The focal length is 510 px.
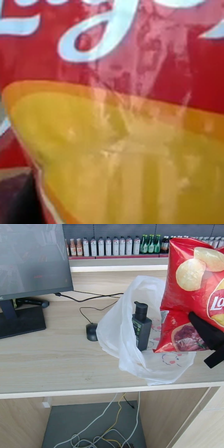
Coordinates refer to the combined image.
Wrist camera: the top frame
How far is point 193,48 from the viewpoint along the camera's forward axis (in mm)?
60

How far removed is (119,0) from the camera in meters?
0.062

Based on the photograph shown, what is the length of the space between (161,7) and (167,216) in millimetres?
26

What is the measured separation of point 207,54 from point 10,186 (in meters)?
0.065

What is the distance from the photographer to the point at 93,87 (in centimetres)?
6.3

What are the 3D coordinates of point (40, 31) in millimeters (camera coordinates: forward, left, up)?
(66, 9, 10)

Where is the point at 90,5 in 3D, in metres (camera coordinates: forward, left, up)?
(0.063, 0.002, 0.013)

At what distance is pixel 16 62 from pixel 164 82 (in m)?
0.020

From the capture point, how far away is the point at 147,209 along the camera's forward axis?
0.064 m

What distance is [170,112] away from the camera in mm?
61

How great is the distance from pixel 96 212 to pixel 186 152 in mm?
14

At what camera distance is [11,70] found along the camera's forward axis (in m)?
0.069

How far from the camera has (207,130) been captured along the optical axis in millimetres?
62

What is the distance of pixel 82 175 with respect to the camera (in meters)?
0.066
